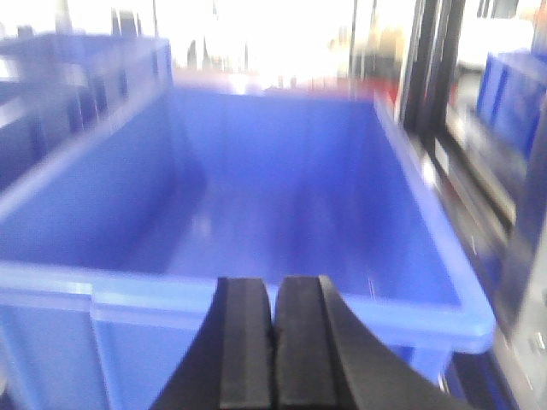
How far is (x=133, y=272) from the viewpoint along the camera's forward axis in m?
0.52

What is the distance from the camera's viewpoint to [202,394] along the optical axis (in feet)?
0.23

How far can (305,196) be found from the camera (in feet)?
2.34

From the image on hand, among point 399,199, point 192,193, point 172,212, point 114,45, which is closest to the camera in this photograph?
point 399,199

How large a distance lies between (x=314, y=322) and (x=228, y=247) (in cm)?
49.3

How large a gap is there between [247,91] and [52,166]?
349 mm

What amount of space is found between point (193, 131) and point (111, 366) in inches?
18.19

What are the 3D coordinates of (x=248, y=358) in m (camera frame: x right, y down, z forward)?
(-0.005, 0.032, 0.080)

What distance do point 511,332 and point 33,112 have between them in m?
0.62

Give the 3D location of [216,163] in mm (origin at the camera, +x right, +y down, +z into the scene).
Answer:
(-97, -48, 725)

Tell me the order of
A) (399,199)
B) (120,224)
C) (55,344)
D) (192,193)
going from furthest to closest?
(192,193), (120,224), (399,199), (55,344)

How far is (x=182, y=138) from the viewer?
70.6cm

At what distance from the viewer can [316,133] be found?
69.7 centimetres

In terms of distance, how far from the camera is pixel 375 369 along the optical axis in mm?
75

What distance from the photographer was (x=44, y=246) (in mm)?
377

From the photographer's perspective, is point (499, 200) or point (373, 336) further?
point (499, 200)

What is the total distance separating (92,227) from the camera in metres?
0.46

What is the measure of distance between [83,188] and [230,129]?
309mm

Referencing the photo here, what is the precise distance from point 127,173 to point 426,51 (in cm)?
73.4

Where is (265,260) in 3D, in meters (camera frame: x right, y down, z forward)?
(-0.010, 0.091, 0.559)

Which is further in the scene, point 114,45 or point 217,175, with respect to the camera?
point 114,45

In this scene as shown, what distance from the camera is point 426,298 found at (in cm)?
32.9

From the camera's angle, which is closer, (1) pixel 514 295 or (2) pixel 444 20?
(1) pixel 514 295
